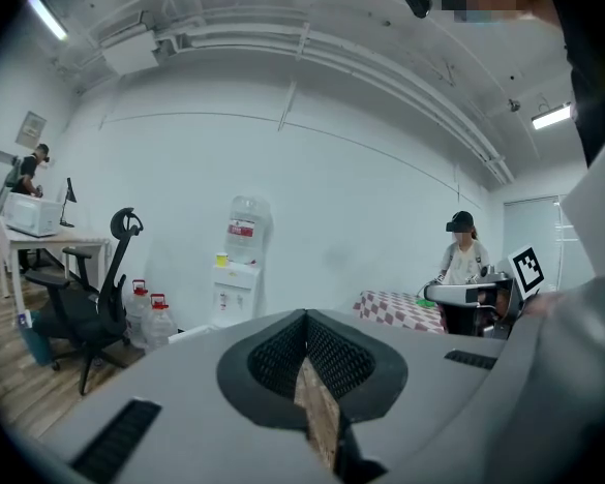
(1) Is point (302, 170) more than 2 m from where the picture was taken?
Solution: nope
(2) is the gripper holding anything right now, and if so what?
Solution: no, it looks empty
(3) Quick one: depth of point (409, 248), in metres? A rough figure will do. Just the number.
Solution: 1.4
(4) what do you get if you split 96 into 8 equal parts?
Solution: each part is 12.
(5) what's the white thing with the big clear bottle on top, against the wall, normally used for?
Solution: dispensing drinking water
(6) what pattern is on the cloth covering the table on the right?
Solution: checkered
(7) Determine whether the dispenser seen at (236, 278) or point (390, 107) is closer to the camera.
Solution: dispenser seen at (236, 278)
(8) Estimate how far from the lens point (388, 251) is. Use metres. A rough figure will do. Just the number.
Solution: 1.4
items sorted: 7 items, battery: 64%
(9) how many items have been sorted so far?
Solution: 7 items
